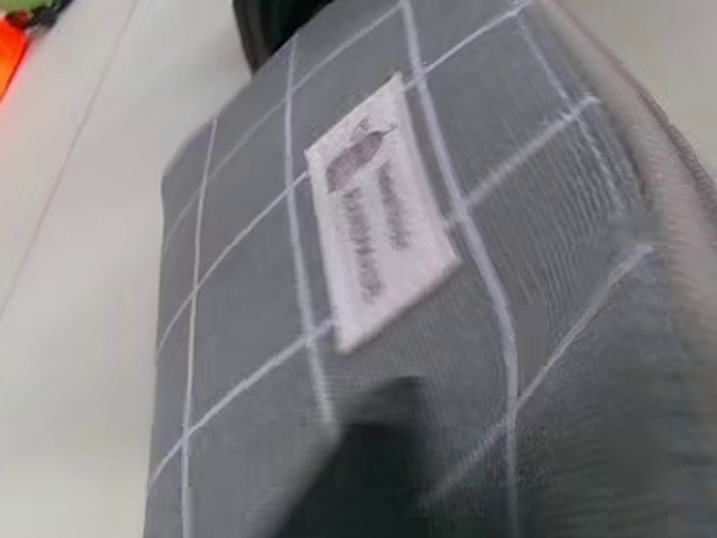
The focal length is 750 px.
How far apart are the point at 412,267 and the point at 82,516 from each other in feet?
0.375

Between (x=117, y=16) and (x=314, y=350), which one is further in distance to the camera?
(x=117, y=16)

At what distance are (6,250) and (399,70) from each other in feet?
0.845

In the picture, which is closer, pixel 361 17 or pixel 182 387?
pixel 182 387

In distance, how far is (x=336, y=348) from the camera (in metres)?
0.127

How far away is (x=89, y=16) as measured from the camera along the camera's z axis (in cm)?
50.0

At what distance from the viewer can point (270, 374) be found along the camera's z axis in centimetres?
13.5

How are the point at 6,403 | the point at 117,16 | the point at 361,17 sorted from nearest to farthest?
the point at 361,17, the point at 6,403, the point at 117,16

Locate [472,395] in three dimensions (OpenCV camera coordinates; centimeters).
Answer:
(1.6, 1.7, 10.0)

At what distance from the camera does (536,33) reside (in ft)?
0.448

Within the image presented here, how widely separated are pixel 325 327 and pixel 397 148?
3.8 centimetres

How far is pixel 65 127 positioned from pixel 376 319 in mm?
326

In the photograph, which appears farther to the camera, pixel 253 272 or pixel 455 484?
pixel 253 272

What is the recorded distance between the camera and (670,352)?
85 mm

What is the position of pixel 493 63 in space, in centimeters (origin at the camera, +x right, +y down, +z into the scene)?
(2.5, -3.8, 13.9)

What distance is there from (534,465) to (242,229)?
0.101 metres

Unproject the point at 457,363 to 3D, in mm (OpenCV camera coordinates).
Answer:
(14, 14, 106)

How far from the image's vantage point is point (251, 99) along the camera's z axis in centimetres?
21.1

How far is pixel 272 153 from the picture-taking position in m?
0.179

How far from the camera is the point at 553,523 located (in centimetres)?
8.2

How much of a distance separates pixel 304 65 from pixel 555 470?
0.140m

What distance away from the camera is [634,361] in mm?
85

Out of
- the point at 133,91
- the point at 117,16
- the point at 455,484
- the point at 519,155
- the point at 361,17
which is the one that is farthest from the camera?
the point at 117,16
